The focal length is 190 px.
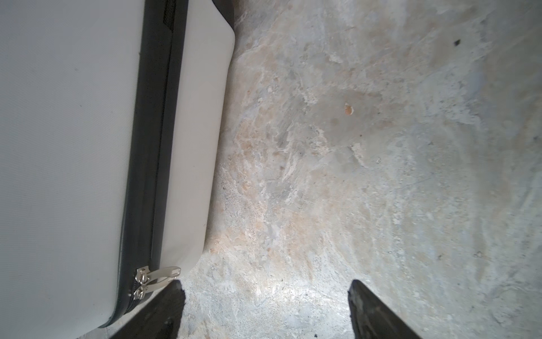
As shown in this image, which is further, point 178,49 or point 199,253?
point 199,253

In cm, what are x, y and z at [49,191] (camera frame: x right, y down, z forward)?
(-12.1, 0.4, 10.8)

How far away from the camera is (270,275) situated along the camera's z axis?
9.16 inches

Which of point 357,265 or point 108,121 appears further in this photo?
point 357,265

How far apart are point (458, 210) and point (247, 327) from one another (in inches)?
10.04

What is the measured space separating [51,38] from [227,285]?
27.1 cm

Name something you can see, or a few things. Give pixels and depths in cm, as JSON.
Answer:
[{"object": "luggage", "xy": [67, 147], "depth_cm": 11.1}]

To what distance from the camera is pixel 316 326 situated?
0.206 metres

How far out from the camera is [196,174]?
0.731 ft

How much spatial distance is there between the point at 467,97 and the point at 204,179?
25.5 centimetres

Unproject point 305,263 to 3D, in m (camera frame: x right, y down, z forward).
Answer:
(0.049, 0.085, 0.211)

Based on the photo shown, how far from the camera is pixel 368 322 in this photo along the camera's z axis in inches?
3.09

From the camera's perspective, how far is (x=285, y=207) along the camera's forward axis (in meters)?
0.222

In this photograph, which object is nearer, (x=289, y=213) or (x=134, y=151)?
(x=134, y=151)

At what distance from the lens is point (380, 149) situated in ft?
0.574

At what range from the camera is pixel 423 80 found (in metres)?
0.159

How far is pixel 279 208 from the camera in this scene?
22.6cm

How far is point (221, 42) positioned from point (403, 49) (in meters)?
0.181
